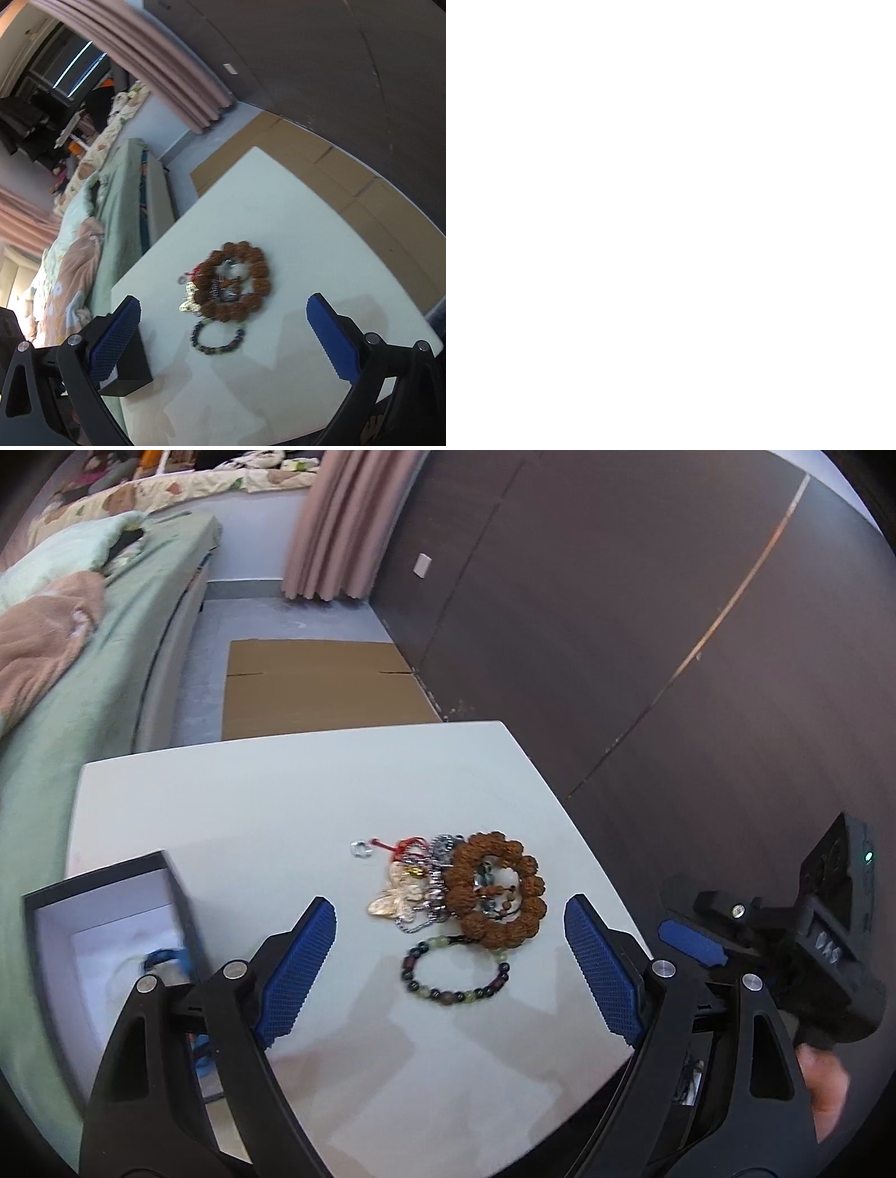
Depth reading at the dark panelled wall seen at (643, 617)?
The depth is 51.5cm.
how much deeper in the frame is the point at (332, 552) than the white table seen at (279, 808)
Roughly 87.8cm.
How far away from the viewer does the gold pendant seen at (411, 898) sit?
Looks like 22.6cm.
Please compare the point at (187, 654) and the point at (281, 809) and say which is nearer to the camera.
I'd say the point at (281, 809).
